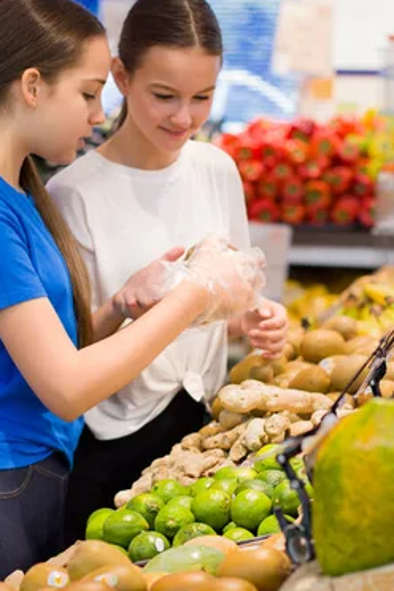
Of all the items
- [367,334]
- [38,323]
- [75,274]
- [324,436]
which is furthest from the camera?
[367,334]

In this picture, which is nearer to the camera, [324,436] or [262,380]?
[324,436]

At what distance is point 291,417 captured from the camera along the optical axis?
2268 millimetres

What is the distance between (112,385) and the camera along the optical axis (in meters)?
1.89

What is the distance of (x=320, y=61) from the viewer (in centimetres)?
617

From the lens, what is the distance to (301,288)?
18.6 ft

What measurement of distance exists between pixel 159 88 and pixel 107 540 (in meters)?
0.96

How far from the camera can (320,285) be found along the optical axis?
19.1ft

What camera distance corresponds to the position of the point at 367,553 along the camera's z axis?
1.11m

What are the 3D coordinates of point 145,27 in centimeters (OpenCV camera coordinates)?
(-10, -52, 245)

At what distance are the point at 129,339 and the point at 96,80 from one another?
463 mm

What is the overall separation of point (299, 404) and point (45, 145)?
26.4 inches

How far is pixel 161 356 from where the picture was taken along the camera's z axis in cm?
254

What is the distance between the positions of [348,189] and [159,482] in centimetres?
418

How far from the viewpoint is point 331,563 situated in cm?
113

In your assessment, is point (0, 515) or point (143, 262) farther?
point (143, 262)

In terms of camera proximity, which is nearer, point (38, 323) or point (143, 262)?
point (38, 323)

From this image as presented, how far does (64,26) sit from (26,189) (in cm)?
33

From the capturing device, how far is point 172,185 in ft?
8.59

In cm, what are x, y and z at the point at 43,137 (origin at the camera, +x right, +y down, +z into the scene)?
(-25, -26, 205)

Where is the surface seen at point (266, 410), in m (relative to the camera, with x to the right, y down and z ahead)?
(0.13, 0.21, 2.33)

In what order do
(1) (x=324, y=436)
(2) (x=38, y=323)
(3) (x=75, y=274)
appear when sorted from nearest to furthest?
(1) (x=324, y=436) → (2) (x=38, y=323) → (3) (x=75, y=274)

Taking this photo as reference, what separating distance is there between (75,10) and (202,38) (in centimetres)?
38
